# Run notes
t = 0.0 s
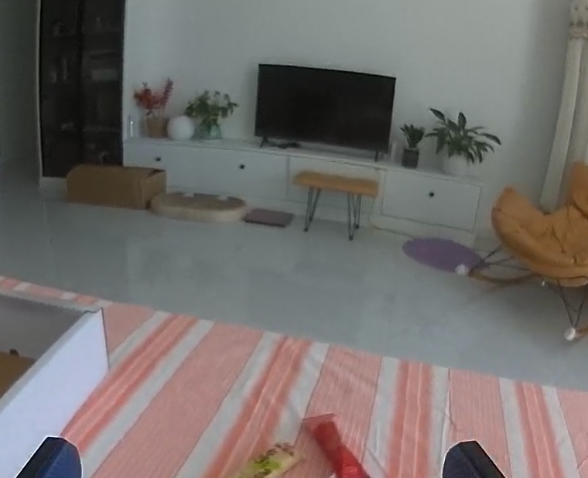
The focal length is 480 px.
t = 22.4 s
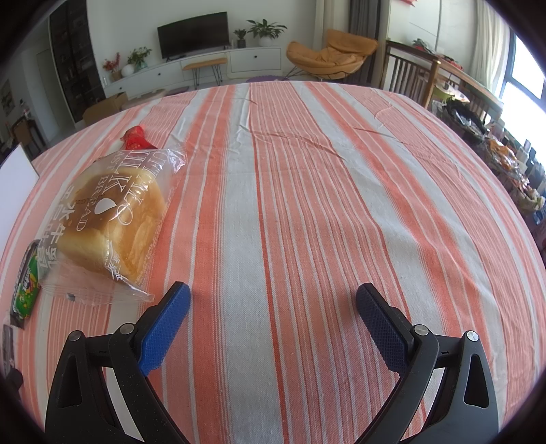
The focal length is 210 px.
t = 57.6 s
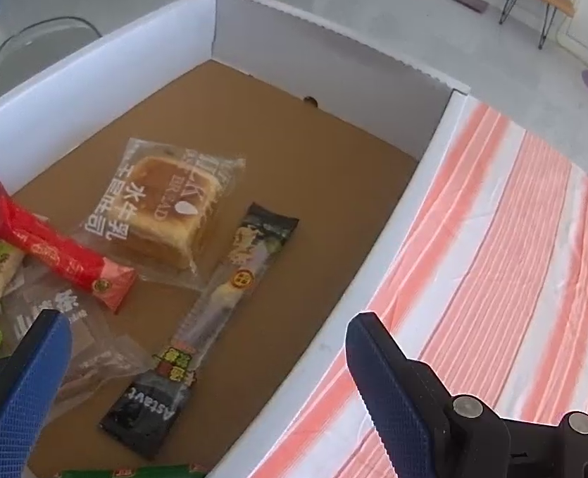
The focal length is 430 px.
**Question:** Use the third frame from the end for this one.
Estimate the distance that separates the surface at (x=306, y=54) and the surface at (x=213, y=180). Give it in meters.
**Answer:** 1.0 m

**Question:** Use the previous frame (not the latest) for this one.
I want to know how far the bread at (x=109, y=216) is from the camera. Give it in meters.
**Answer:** 0.1 m

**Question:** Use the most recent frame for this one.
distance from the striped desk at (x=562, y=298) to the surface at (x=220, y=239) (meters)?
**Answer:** 0.3 m

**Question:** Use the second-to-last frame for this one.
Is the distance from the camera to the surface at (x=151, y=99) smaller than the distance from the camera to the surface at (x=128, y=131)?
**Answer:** nope

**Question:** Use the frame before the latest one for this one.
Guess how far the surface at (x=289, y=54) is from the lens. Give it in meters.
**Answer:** 1.3 m

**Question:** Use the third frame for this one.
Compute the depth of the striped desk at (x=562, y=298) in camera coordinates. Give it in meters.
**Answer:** 0.4 m

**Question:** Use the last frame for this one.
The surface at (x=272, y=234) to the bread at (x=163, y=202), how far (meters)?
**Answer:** 0.1 m

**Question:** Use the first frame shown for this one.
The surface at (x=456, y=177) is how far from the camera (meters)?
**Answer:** 2.7 m

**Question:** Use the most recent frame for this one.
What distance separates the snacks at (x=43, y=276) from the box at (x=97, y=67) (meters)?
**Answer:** 0.2 m

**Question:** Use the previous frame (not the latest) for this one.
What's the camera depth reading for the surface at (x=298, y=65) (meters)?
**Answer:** 1.3 m

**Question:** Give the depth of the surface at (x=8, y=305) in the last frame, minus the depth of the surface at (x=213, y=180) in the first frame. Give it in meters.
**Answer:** -2.7 m

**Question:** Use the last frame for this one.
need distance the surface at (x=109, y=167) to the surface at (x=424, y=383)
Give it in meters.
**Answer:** 0.3 m

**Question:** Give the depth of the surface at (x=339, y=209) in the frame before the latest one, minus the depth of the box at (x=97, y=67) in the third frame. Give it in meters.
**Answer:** -0.2 m

